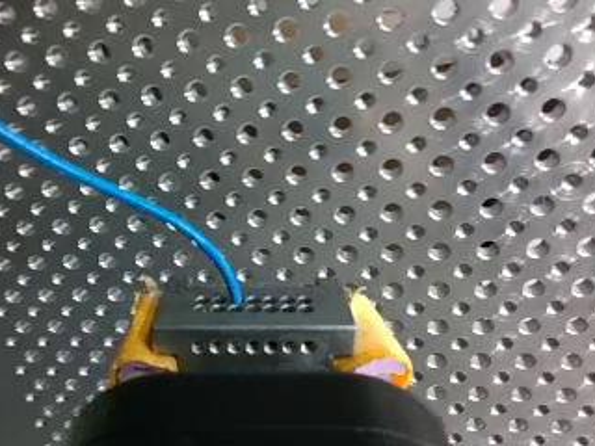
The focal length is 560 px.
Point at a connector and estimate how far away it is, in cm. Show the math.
Pixel: (257, 339)
Edges: (153, 326), (354, 326)
Size in the image = 354 - 153 = 201 px
Actual size ≈ 4.0 cm
Depth = focal length · actual size / size in the image = 560 · 4.0 / 201 = 11.1 cm
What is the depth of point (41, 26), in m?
0.240
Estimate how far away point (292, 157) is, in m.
0.245
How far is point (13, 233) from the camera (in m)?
0.289
